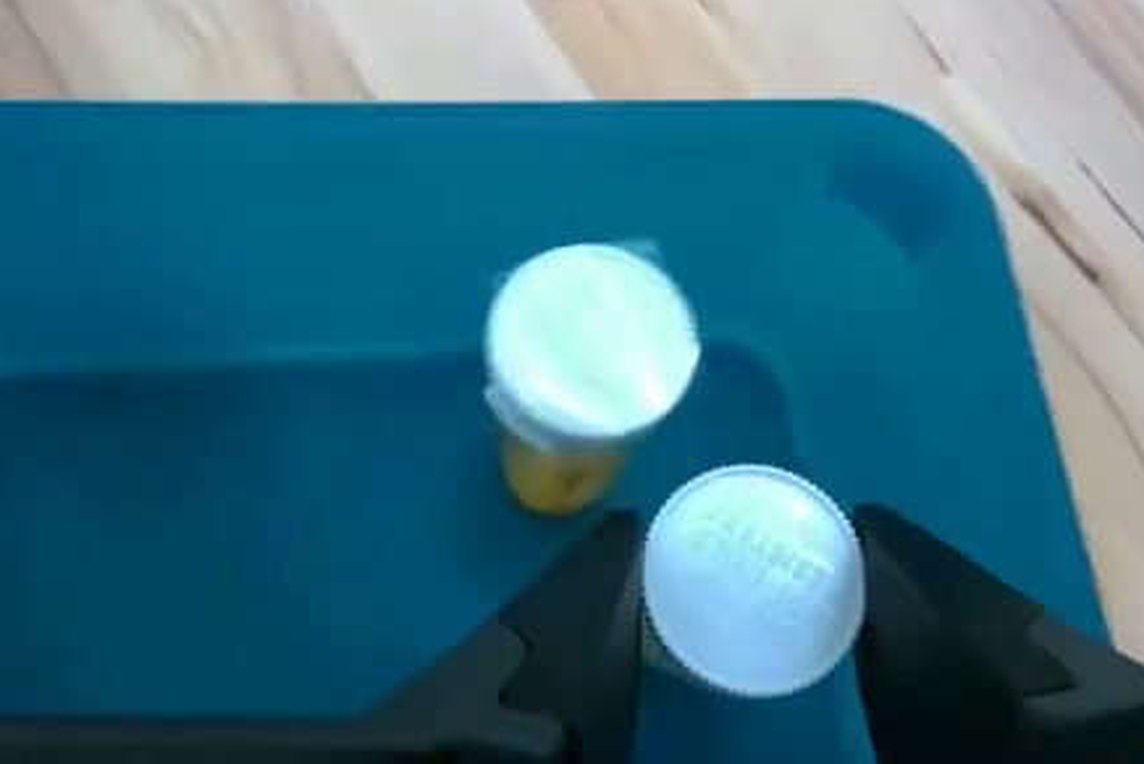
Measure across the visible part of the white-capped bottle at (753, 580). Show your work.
Actual size ≈ 2.6 cm
Edge pixels: (753, 466), (753, 697)
Apparent size = 697 − 466 = 231 px
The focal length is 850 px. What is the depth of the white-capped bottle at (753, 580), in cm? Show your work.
Depth = focal length × actual size ÷ apparent size = 850 × 2.6 ÷ 231 = 9.6 cm
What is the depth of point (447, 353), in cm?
17.2
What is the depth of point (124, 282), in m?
0.14
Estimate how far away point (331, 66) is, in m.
0.19
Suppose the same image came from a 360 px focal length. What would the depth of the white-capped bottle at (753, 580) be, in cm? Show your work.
Depth = focal length × actual size ÷ apparent size = 360 × 2.6 ÷ 231 = 4.1 cm
